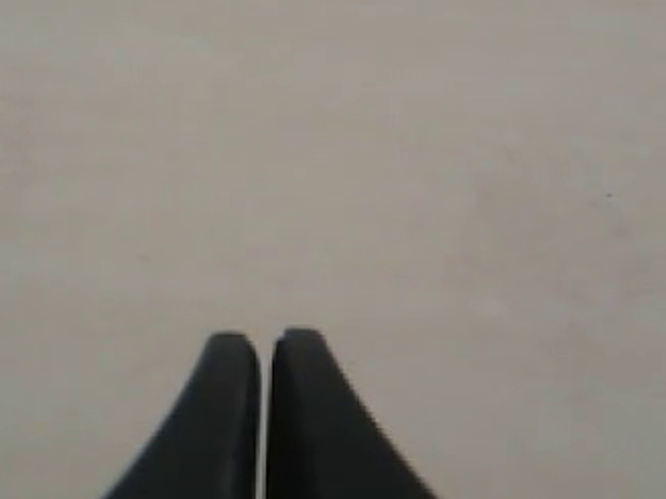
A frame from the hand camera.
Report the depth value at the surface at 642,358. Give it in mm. 374
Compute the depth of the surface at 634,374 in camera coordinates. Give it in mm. 368
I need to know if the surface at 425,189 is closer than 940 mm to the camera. yes
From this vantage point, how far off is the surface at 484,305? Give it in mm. 386
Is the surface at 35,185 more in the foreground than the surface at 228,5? yes
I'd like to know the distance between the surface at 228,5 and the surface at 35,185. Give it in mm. 184
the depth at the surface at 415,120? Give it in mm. 475
